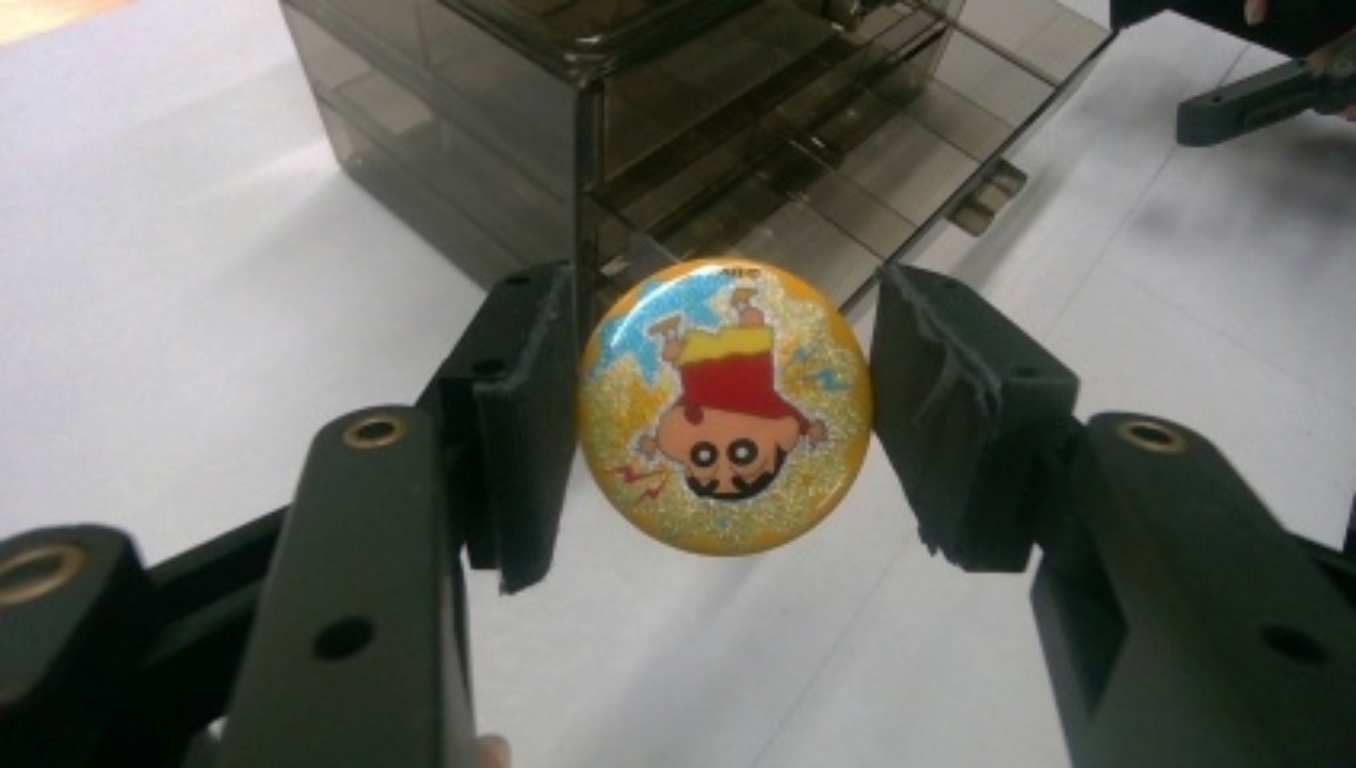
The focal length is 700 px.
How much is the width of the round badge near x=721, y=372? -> approx. 40 mm
